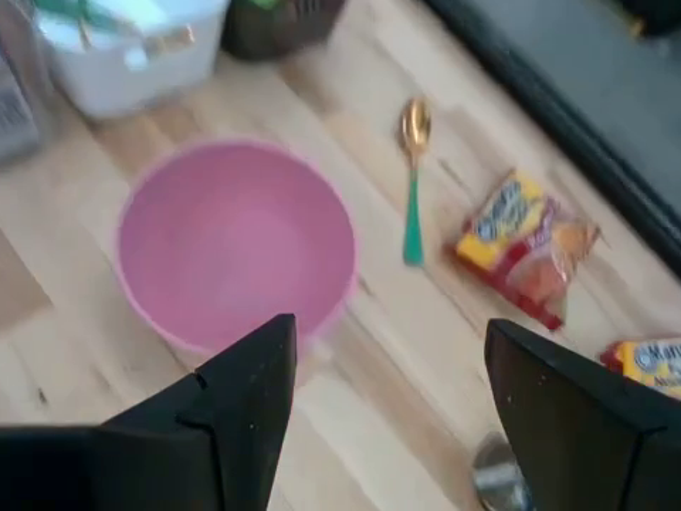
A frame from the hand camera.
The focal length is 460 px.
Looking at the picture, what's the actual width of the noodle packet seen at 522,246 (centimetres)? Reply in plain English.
Best guess: 9.6 cm.
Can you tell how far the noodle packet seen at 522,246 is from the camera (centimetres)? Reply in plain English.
Maybe 39.2 cm.
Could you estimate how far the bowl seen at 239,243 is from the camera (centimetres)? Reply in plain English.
Somewhere near 34.4 cm.
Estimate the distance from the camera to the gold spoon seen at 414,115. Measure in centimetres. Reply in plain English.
I'd estimate 45.2 cm.
